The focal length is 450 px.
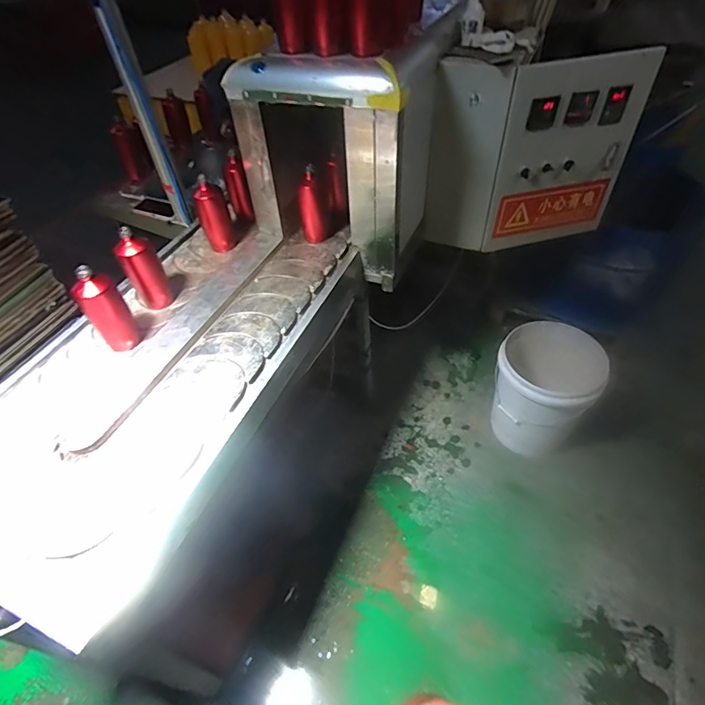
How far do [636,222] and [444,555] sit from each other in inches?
65.97

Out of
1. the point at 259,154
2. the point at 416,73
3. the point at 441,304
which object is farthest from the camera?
the point at 441,304

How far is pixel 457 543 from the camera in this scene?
1.350m

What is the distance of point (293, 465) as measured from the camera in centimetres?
150.8

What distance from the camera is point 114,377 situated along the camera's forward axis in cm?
94.8

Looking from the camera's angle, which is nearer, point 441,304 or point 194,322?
point 194,322

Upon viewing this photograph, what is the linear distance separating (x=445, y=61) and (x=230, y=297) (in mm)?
751

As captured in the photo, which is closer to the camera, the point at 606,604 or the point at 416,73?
the point at 416,73

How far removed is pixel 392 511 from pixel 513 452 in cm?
44.8

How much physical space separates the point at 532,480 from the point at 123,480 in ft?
3.840

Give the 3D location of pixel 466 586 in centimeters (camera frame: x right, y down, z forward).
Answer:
(31.7, 65.4, 127.0)

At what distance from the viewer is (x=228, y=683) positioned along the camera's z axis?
113.6 cm

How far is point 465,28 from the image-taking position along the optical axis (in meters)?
1.104

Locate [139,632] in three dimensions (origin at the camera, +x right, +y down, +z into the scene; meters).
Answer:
(-0.570, 0.749, 1.216)

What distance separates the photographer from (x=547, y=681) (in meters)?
1.081

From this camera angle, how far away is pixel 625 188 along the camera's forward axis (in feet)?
6.571

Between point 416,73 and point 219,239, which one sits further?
point 219,239

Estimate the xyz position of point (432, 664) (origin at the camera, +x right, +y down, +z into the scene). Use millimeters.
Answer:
(204, 789, 1151)

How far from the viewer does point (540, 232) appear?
1.397 metres

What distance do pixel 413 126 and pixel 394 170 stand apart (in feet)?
0.381

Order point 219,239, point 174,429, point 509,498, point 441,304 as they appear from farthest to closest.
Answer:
1. point 441,304
2. point 509,498
3. point 219,239
4. point 174,429

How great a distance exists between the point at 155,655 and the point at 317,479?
636 millimetres

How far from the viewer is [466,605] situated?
123.4 cm
